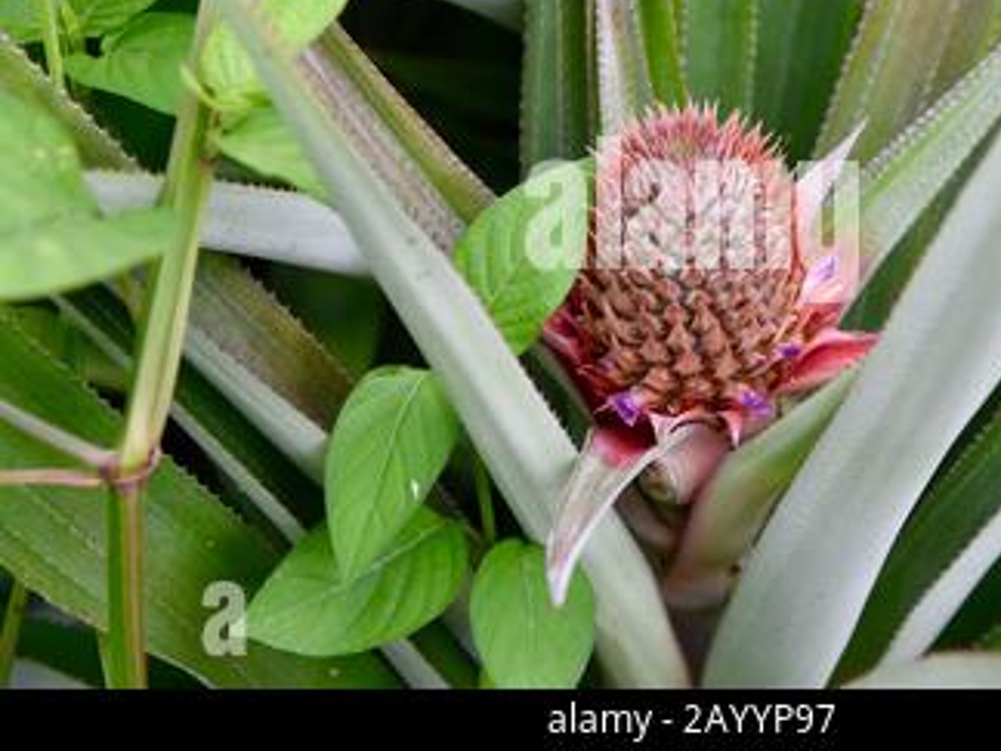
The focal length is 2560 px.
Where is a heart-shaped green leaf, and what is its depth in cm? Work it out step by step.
Pixel: (359, 598)
Opposite edges: (248, 628), (464, 557)
Size in pixels = sqrt((464 - 248)**2 + (628 - 557)**2) = 227 px
Actual size ~ 6.0 cm
Distance = focal length * actual size / size in pixels = 2560 * 6.0 / 227 = 67.7 cm
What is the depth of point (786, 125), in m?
0.898
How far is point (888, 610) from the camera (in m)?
0.790
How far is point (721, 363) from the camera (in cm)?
70.1
